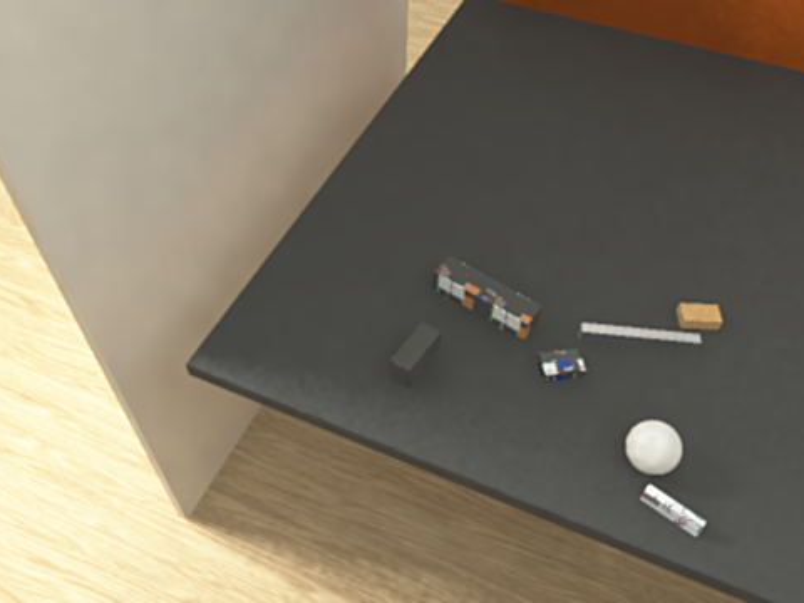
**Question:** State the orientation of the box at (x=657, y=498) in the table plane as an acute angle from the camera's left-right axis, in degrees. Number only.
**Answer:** 40

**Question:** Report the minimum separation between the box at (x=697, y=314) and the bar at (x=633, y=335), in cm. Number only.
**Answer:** 2.6

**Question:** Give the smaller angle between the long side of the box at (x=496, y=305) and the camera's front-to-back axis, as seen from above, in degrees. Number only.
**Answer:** 55

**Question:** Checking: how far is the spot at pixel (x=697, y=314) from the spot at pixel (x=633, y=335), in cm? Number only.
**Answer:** 11.3

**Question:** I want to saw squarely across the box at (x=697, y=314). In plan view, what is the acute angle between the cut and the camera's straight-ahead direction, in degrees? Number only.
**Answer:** 3

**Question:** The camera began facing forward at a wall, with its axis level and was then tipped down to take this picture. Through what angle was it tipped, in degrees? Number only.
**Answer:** 50

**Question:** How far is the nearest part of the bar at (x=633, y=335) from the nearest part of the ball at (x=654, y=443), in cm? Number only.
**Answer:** 15.3

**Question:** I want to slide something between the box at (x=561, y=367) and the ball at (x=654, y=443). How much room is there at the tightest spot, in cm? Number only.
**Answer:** 10.9

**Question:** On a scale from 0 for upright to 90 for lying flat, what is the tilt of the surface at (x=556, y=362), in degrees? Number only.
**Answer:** 90

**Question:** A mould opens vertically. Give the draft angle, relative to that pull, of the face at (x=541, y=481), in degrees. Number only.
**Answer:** 90

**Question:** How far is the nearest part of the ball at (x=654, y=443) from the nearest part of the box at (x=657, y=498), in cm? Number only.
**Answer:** 1.5

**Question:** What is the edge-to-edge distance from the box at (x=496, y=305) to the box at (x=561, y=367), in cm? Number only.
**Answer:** 3.7

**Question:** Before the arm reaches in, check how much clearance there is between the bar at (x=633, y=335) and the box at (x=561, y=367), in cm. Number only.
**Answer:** 3.2

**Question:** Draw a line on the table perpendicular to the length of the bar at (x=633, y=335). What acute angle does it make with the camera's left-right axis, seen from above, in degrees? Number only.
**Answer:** 85

